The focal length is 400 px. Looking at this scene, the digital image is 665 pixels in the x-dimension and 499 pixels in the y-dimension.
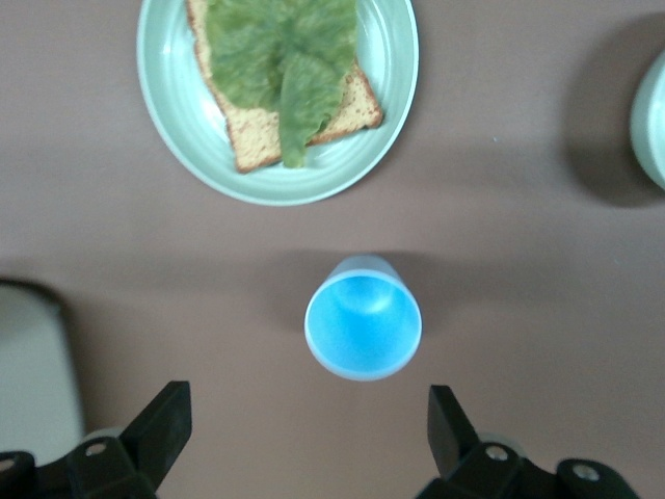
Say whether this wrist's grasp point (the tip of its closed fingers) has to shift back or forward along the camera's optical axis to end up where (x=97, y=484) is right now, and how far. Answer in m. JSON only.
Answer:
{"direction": "back", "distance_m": 0.078}

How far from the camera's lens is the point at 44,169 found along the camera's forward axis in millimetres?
339

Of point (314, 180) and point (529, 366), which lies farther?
point (529, 366)

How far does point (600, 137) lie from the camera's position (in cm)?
30.1

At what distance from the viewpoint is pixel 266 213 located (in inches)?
13.22

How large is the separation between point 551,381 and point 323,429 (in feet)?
0.703

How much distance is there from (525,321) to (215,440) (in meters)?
0.316

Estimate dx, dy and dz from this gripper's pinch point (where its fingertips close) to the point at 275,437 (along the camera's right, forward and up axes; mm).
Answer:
(-49, 230, -118)

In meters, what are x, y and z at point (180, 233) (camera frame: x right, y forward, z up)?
(-0.134, 0.346, 0.018)

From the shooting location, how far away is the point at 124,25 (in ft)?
0.999

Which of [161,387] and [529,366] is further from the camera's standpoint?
[161,387]

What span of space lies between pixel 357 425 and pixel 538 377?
0.171 meters

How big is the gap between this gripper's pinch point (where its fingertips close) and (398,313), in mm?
166

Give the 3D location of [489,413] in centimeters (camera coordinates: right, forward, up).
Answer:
(14.2, 37.0, -14.7)

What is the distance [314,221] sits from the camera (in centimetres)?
33.5

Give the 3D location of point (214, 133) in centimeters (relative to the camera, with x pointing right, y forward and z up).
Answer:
(-9.4, 31.1, 9.3)

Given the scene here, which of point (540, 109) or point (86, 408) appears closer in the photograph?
point (540, 109)

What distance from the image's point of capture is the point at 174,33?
291 mm

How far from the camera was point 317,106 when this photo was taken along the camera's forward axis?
0.272 meters

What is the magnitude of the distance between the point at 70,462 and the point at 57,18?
0.344 meters

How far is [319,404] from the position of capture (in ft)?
1.252

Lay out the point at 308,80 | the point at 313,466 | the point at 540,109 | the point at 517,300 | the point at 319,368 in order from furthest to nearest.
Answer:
the point at 313,466, the point at 319,368, the point at 517,300, the point at 540,109, the point at 308,80

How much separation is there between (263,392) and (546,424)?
0.265 m

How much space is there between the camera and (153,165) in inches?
13.06

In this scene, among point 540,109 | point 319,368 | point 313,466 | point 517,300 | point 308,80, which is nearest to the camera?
point 308,80

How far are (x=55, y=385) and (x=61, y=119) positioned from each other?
0.229 meters

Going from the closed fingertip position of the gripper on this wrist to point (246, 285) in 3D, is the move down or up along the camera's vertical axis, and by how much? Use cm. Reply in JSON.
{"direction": "up", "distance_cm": 3.5}
